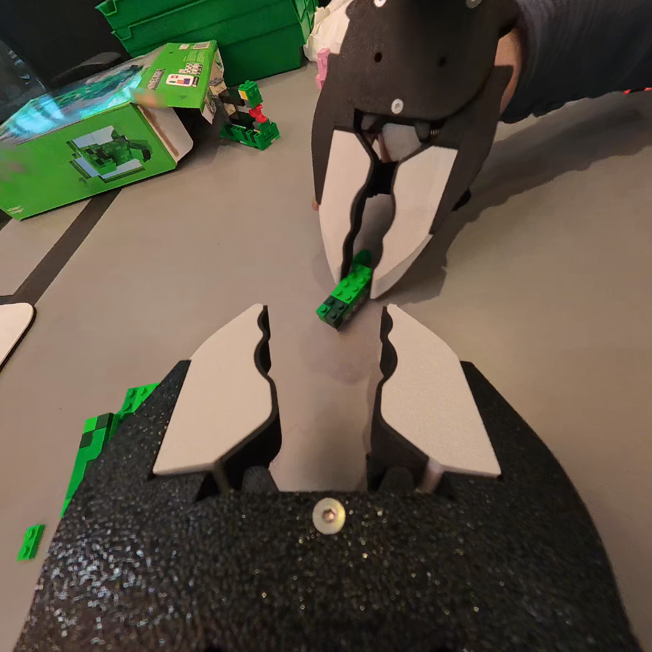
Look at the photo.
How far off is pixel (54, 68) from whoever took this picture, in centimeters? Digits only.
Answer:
83.8
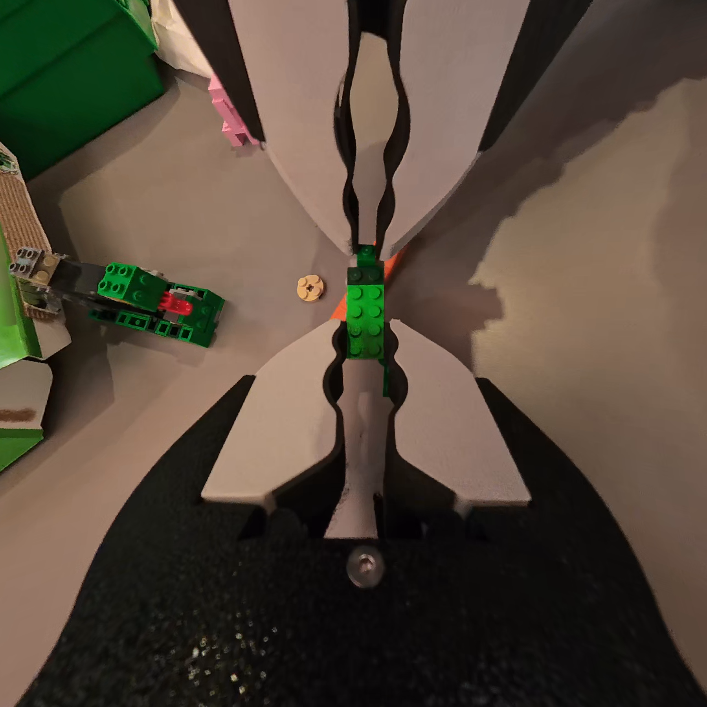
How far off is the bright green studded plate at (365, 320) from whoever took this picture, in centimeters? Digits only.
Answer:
13.5
